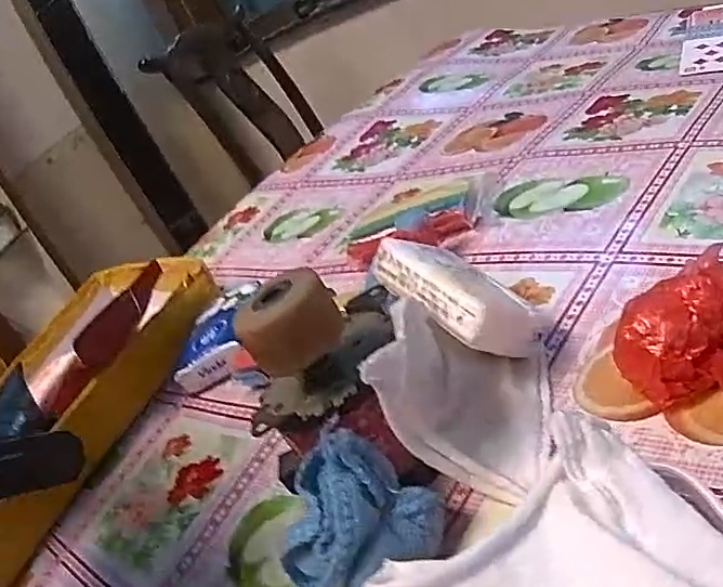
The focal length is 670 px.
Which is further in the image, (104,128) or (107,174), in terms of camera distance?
(107,174)

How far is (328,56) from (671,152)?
66.23 inches

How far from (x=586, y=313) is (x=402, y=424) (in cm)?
11.0

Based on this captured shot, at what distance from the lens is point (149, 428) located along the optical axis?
1.359 feet

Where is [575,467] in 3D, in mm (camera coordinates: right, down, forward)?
(47, 38, 138)

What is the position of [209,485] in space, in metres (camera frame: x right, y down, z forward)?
(-0.080, 0.091, 0.323)

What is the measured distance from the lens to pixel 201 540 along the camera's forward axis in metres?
0.29

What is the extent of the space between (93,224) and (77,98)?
491 millimetres

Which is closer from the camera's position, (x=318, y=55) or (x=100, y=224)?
(x=318, y=55)

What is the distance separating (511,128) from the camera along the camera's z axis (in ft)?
1.71

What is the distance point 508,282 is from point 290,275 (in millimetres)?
138

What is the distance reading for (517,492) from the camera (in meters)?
0.21

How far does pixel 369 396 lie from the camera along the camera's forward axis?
22.1cm

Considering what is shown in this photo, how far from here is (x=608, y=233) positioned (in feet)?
1.04

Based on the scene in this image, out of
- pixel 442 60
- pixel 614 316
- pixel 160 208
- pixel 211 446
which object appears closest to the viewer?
pixel 614 316

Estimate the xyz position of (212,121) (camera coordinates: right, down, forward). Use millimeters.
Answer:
(-337, -380, 1404)

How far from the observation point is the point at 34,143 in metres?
2.12

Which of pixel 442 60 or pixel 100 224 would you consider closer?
pixel 442 60

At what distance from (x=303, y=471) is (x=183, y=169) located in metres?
2.01

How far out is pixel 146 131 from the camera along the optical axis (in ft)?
6.55

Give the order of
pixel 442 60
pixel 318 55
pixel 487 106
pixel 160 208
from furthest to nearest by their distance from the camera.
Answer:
pixel 160 208
pixel 318 55
pixel 442 60
pixel 487 106

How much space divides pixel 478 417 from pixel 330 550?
7.7cm

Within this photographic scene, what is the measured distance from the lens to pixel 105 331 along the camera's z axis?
0.40m
